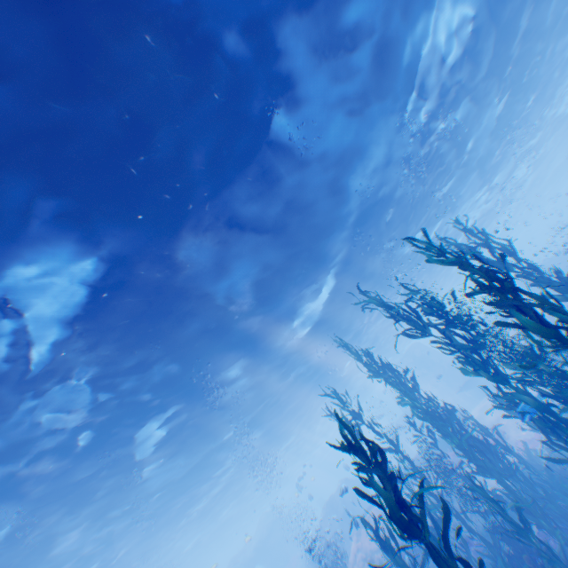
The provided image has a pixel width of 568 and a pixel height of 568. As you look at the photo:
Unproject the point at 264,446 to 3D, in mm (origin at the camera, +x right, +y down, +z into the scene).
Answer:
(-1976, 16863, 29406)

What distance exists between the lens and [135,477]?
15531 mm

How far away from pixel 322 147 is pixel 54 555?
2374cm

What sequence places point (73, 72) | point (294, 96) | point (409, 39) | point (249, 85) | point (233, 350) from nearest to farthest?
point (73, 72)
point (249, 85)
point (294, 96)
point (409, 39)
point (233, 350)

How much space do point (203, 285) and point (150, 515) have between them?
2030 cm

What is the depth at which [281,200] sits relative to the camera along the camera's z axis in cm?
1024

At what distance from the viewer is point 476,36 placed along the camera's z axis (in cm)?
1184

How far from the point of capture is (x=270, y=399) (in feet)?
72.1

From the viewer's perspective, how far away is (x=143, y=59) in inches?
221

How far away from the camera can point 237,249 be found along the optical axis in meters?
10.3

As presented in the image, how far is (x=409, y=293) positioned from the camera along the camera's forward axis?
291 inches

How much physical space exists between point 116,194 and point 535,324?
8.56 meters

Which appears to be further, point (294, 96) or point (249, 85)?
point (294, 96)

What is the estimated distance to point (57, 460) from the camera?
424 inches

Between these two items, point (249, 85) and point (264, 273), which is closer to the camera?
point (249, 85)

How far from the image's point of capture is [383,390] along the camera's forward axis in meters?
27.0

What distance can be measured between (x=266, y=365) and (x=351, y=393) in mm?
31264

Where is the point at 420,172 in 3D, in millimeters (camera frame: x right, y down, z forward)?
(7548, -6171, 15734)

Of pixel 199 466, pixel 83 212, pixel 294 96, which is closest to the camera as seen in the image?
pixel 83 212

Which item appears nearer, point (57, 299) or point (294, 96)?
point (57, 299)

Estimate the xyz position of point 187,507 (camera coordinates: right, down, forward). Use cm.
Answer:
(-838, 1943, 2472)

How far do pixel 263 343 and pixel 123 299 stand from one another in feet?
28.2

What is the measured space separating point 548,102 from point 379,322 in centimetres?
2246
